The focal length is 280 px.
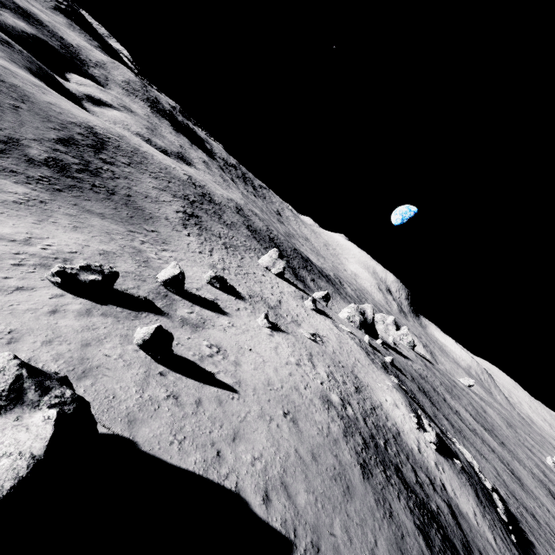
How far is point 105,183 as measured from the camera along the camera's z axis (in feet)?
125

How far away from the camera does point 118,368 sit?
1064 centimetres

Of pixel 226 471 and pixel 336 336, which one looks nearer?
pixel 226 471

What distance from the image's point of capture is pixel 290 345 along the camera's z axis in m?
26.9

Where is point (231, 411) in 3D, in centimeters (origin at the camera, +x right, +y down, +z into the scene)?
(-199, 574, 1189)

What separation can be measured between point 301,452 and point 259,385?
13.9ft

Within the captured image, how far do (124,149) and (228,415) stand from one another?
61047 mm

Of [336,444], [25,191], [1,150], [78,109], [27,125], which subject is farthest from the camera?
[78,109]

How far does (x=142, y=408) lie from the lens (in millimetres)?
9344

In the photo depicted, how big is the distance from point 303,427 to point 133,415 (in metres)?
8.64

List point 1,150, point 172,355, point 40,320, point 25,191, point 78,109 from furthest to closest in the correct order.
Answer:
1. point 78,109
2. point 1,150
3. point 25,191
4. point 172,355
5. point 40,320

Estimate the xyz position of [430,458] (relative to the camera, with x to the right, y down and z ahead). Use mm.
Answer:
(12988, 15342, 23547)

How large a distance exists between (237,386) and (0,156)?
31.2m

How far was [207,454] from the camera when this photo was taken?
915 cm

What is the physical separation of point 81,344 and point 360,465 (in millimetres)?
14600

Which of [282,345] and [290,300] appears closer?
[282,345]

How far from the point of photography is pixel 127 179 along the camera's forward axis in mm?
44875

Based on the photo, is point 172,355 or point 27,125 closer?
point 172,355

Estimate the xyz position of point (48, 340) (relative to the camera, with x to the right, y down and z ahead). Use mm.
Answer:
(-8408, 2305, 10172)

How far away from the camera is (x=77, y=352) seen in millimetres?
10344

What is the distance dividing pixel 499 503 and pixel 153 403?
35.0 meters

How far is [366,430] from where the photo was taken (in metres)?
19.4

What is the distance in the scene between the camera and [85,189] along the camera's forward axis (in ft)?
108
